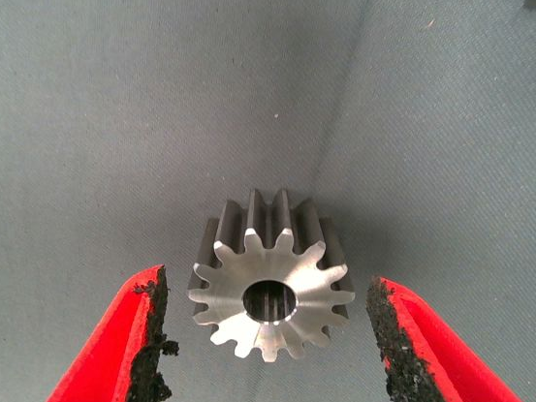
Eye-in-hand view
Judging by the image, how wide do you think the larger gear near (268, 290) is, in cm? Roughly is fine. 4cm.
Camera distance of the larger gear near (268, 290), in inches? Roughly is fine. 4in.
